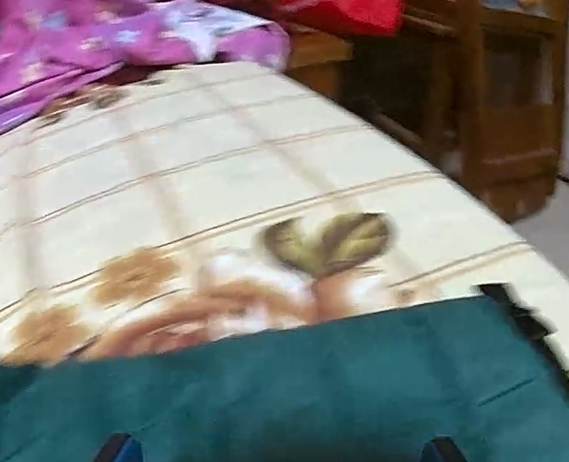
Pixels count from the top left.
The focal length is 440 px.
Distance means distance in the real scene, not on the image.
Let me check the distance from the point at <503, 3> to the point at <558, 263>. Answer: 59.9 cm
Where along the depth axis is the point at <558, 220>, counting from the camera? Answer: 101.6 cm
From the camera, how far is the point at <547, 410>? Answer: 13.7 cm
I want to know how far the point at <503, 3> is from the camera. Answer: 73.9 cm
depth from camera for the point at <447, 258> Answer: 26.1 cm
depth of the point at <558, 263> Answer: 89.4 cm
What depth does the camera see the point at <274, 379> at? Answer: 17.1 cm
